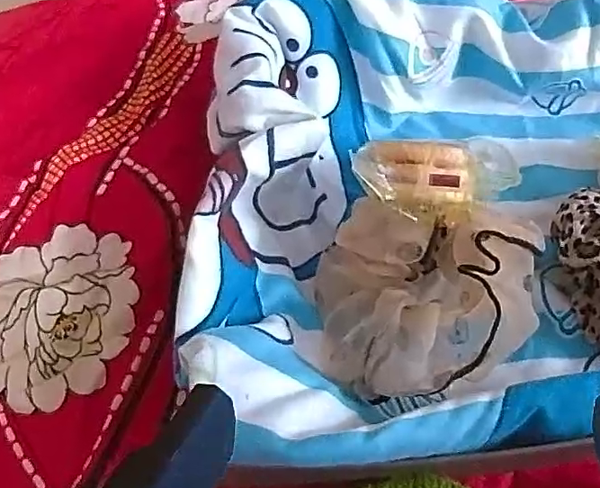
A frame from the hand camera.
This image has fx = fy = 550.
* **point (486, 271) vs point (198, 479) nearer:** point (198, 479)
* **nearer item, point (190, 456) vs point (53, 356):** point (190, 456)
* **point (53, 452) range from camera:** 20cm
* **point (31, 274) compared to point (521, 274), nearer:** point (521, 274)
